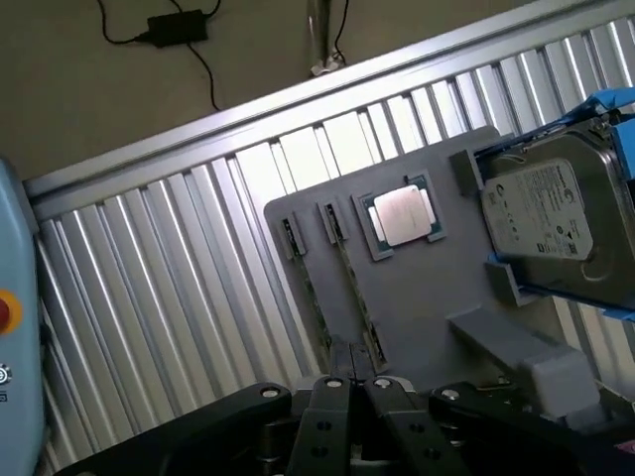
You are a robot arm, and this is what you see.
Input: Could you estimate how far the table slats at x=260, y=172 is from the camera in centimeters? Use a full sentence.
Output: The photo places the table slats at x=260, y=172 at a depth of 33.4 centimetres.
Input: Could you estimate how far the spot at pixel x=193, y=61 is from the camera in centimeters? Use a full sentence.
Output: The photo places the spot at pixel x=193, y=61 at a depth of 117.5 centimetres.
Input: Could you estimate how far the spot at pixel x=145, y=153 is from the camera in centimeters? Use a full sentence.
Output: The photo places the spot at pixel x=145, y=153 at a depth of 33.1 centimetres.
Input: Could you estimate how far the spot at pixel x=213, y=239 is from the camera in centimeters? Use a full sentence.
Output: The photo places the spot at pixel x=213, y=239 at a depth of 33.9 centimetres.
Input: Could you estimate how far the spot at pixel x=30, y=39 is from the camera in centimeters? Use a full sentence.
Output: The photo places the spot at pixel x=30, y=39 at a depth of 118.4 centimetres.
Input: Could you estimate how far the spot at pixel x=273, y=46 is from the camera in centimeters? Use a full sentence.
Output: The photo places the spot at pixel x=273, y=46 at a depth of 116.5 centimetres.
Input: Distance of the spot at pixel x=52, y=341 from the lens in centimeters? Use a full sentence.
Output: The camera's distance to the spot at pixel x=52, y=341 comes out to 33.9 centimetres.
Input: What's the camera depth reading for the spot at pixel x=96, y=249 in centimeters? Use a full sentence.
Output: Measured from the camera, the spot at pixel x=96, y=249 is 33.7 centimetres away.
